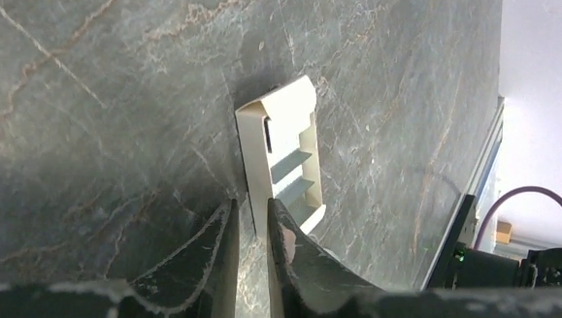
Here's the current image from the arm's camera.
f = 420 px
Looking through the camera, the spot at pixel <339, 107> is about 21.2 cm away.
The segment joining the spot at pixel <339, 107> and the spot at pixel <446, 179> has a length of 25.7 cm.
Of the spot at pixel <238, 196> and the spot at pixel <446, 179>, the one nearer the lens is the spot at pixel <238, 196>.
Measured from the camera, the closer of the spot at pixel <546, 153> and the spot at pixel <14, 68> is the spot at pixel <14, 68>.
